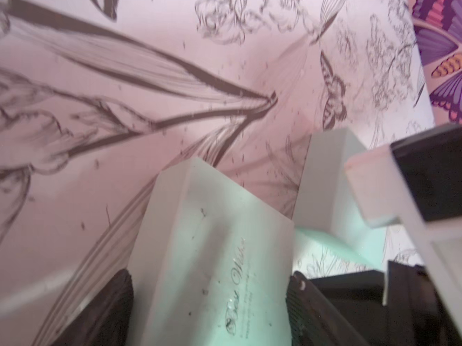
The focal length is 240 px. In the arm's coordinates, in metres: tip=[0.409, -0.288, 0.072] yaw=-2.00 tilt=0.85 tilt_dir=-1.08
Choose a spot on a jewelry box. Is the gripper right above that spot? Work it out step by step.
Jewelry box: at (215, 264)
Spot straight below the gripper: (203, 280)
Gap right in the picture ≈ 0.008 m
Gap up in the picture ≈ 0.005 m
Picture right, in the arm's axes = (cos(yaw), sin(yaw)) = (cos(-2.00), sin(-2.00)) = (-0.416, -0.909)
Picture up, in the arm's axes = (-sin(yaw), cos(yaw)) = (0.909, -0.416)
Move = gap right × picture right + gap up × picture up = 0.008 × (-0.416, -0.909) + 0.005 × (0.909, -0.416) = (0.001, -0.009) m
Target = tip + move = (0.409, -0.288) + (0.001, -0.009) = (0.410, -0.297) m
Distance to move = √(0.001² + (-0.009)²) = 0.009 m
Lined up (within 0.02 m)? 0.009 < 0.02, so yes
